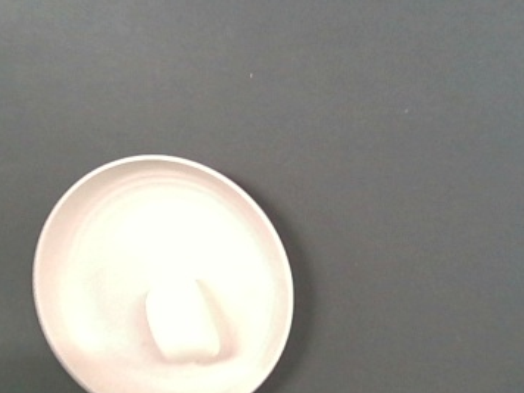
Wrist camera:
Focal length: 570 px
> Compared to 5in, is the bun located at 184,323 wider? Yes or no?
No
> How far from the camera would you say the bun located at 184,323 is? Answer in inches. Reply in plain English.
The bun located at 184,323 sits 16.6in from the camera.
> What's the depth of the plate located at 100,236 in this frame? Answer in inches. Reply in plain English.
The plate located at 100,236 has a depth from the camera of 16.6in.
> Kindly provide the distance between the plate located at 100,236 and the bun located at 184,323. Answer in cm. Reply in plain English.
In the real scene, the plate located at 100,236 and the bun located at 184,323 are separated by 8.9cm, point to point.
